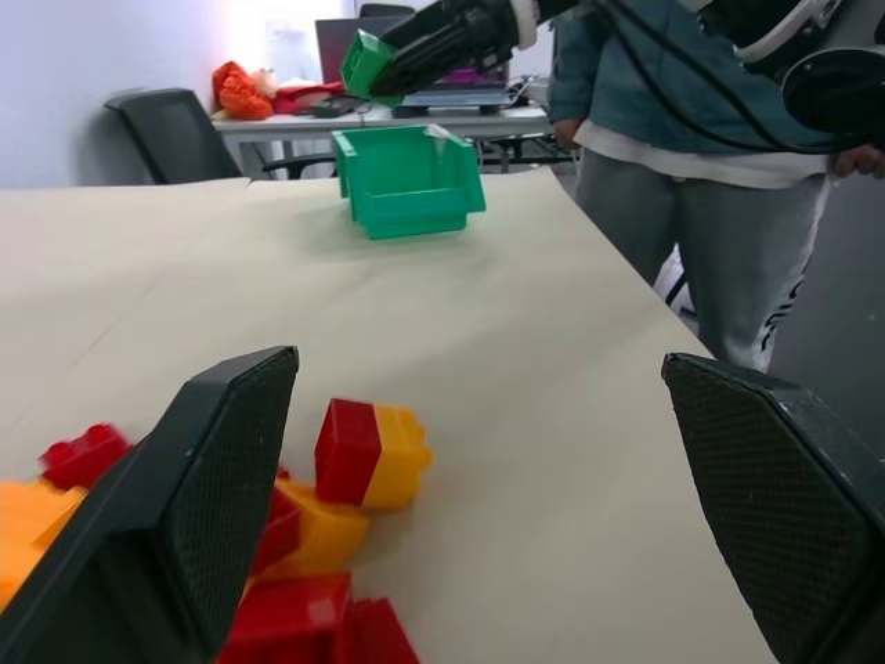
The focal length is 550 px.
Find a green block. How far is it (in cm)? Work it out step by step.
Location: (369, 54)
Endpoints: (365, 98), (388, 46)
Size in pixels = √((388 - 365)² + (98 - 46)²) = 57 px
Physical size ≈ 3.7 cm
Depth = focal length · physical size / size in pixels = 550 · 3.7 / 57 = 35.7 cm
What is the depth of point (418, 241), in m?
0.495
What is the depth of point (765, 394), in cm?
7.3
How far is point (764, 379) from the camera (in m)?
0.079
